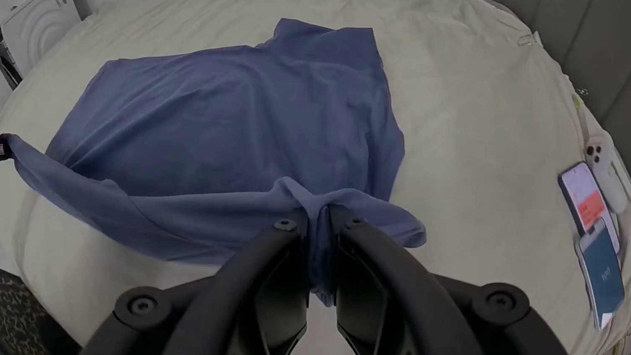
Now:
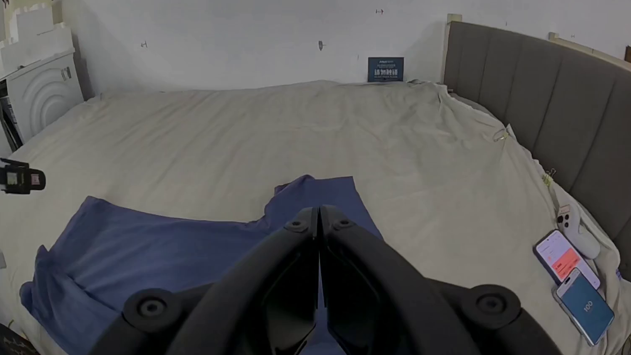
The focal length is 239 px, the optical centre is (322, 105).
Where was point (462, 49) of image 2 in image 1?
out of view
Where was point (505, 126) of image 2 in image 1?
[533, 33]
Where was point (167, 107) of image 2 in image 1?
[159, 5]
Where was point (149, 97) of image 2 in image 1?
[144, 1]
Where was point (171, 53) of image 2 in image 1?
out of view
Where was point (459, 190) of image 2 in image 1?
[478, 84]
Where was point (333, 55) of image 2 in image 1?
out of view
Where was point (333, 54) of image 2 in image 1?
out of view
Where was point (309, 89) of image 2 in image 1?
out of view
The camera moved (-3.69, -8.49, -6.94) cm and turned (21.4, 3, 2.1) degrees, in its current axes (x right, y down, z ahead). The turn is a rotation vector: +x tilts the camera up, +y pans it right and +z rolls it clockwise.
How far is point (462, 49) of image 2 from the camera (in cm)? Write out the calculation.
Match in image 1: out of view, so can't triangulate
Depth by eye ≈ 82.9 cm
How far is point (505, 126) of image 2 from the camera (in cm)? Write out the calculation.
Match in image 1: (533, 33)
Lens distortion: too large to triangulate
Depth by eye ≈ 56.5 cm
